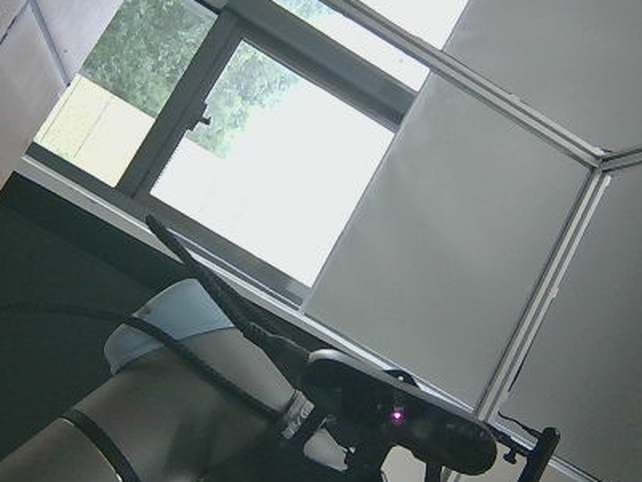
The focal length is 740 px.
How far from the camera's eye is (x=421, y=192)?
2625 millimetres

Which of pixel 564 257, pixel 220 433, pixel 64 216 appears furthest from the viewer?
pixel 64 216

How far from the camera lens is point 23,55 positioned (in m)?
0.931

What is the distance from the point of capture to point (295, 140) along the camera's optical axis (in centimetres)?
277.9

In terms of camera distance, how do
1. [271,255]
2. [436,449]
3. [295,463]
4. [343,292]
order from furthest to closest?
[271,255], [343,292], [295,463], [436,449]

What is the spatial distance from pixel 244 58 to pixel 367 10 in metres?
1.491

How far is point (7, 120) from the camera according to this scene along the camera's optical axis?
102.3 centimetres

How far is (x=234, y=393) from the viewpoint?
394mm

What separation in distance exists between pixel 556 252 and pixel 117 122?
1795mm

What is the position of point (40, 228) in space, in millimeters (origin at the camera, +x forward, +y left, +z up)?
(1815, 696, 31)

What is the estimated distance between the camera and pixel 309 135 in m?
2.789

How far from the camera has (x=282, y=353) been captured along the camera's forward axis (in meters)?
0.341

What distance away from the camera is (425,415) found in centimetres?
31.3

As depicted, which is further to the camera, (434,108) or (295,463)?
(434,108)

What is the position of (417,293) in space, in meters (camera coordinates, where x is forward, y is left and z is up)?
(2.609, -0.330, -0.181)

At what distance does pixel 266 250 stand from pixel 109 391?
7.715 ft

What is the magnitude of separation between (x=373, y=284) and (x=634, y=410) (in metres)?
1.077

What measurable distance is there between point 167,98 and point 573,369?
1774mm

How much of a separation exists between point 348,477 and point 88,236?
5.836ft

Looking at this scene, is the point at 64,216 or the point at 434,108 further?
the point at 434,108

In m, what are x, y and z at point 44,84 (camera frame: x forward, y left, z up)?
(1.093, 0.418, 0.237)

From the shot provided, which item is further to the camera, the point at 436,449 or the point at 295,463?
the point at 295,463

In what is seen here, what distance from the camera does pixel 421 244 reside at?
2.619 meters
